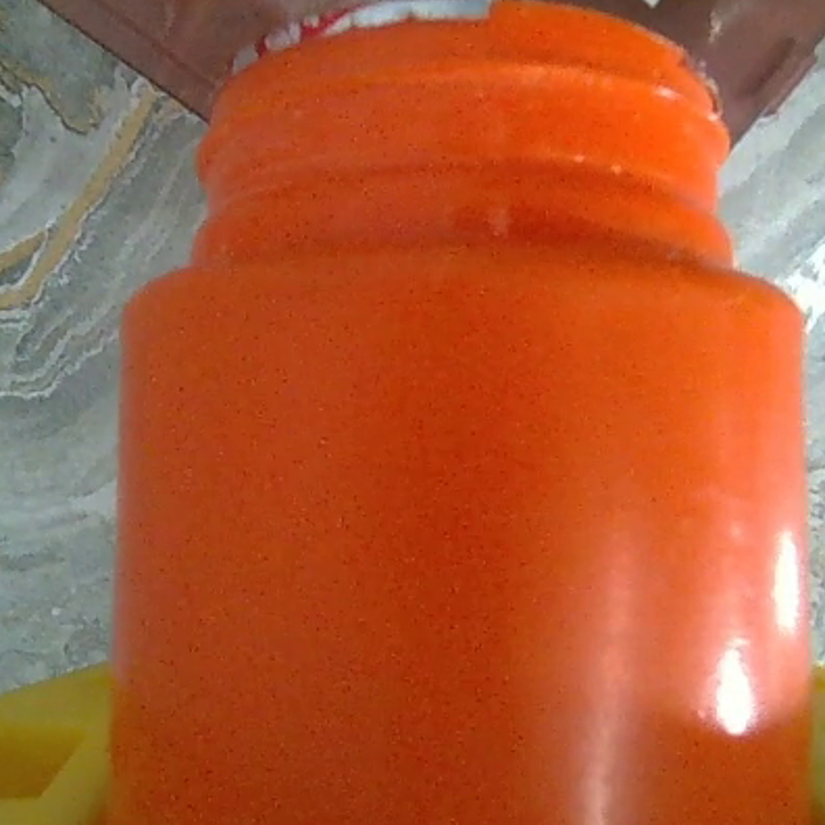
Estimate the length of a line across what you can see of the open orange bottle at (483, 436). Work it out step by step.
Physical size ≈ 5.2 cm
Edge pixels: (121, 436), (803, 436)
Size in the image = 803 - 121 = 682 px
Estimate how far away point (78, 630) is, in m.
0.12
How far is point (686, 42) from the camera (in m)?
0.09
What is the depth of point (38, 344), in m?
0.11
